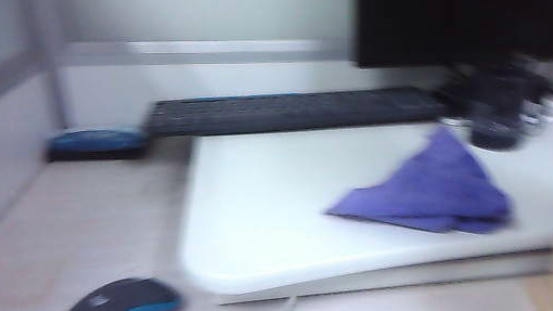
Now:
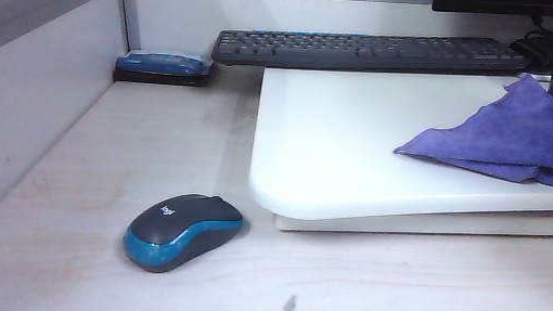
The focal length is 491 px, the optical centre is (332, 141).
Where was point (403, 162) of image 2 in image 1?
[333, 222]
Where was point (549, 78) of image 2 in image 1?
[468, 122]
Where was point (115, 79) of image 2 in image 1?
[48, 160]
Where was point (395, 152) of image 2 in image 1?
[324, 213]
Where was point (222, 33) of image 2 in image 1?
[155, 104]
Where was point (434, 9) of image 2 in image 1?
[357, 65]
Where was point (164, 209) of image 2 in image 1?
[97, 299]
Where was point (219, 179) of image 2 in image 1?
[156, 257]
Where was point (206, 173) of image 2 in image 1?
[143, 252]
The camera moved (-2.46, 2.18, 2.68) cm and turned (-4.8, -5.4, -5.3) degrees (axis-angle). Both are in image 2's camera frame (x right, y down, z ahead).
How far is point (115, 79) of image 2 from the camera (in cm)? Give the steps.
Same point in image 1: (48, 160)
Lens distortion: small
With the camera's turn undone = (48, 160) rotated by (4.8, 5.4, 5.3) degrees = (107, 96)
Disparity in y = 96 − 79 = 17 px
Pixels from centre = 96 − 141 = -45 px
Depth = (focal length × move down − pixels from centre × move ahead) ÷ disparity = (491 × 2.18 − (-45) × 2.68) ÷ 17 = (1070.38 − (-120.6)) ÷ 17 = 1190.98 ÷ 17 = 70.1 cm
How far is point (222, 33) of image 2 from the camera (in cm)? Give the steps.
Same point in image 1: (155, 104)
Lens distortion: small
With the camera's turn undone = (155, 104) rotated by (4.8, 5.4, 5.3) degrees = (210, 50)
Disparity in y = 50 − 33 = 17 px
Pixels from centre = 50 − 141 = -91 px
Depth = (focal length × move down − pixels from centre × move ahead) ÷ disparity = (491 × 2.18 − (-91) × 2.68) ÷ 17 = (1070.38 − (-243.88)) ÷ 17 = 1314.26 ÷ 17 = 77.3 cm
